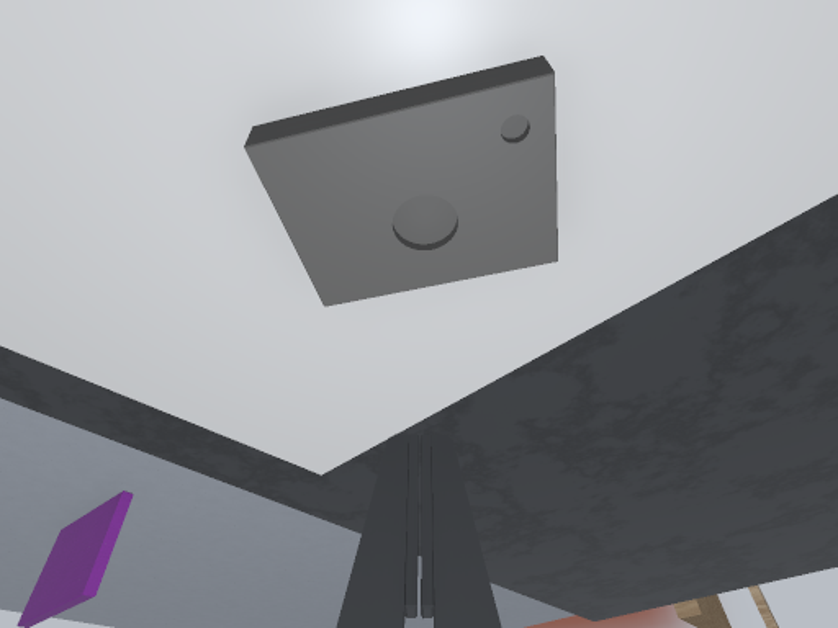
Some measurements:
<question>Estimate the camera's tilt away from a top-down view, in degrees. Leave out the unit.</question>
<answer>45</answer>
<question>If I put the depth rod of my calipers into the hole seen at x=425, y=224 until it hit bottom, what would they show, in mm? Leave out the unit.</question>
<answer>4</answer>
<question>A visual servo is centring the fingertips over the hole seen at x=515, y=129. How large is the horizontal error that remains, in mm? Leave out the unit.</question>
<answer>49</answer>
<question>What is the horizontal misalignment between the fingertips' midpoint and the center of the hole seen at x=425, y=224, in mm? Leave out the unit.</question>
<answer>9</answer>
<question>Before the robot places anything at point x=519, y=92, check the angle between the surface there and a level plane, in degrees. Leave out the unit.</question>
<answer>1</answer>
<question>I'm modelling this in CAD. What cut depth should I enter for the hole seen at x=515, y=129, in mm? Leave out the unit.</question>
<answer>4</answer>
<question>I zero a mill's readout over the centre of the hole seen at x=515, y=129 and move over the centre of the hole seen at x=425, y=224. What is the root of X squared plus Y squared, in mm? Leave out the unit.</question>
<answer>48</answer>
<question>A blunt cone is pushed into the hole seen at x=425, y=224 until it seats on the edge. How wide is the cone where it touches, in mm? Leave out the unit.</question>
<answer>26</answer>
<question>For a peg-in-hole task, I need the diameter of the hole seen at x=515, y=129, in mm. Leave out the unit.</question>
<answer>10</answer>
